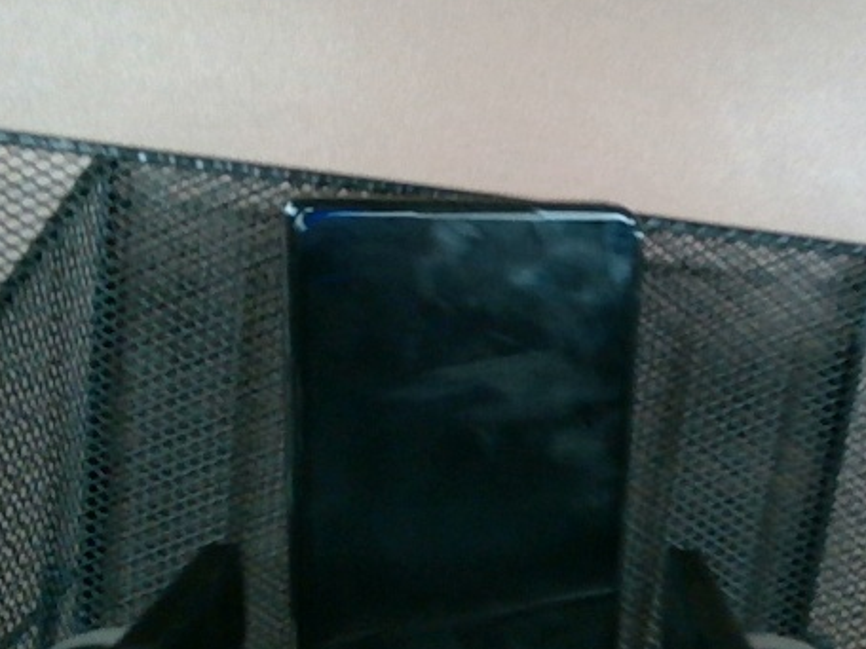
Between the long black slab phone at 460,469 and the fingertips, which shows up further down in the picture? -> the fingertips
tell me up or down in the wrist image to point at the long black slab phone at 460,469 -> up
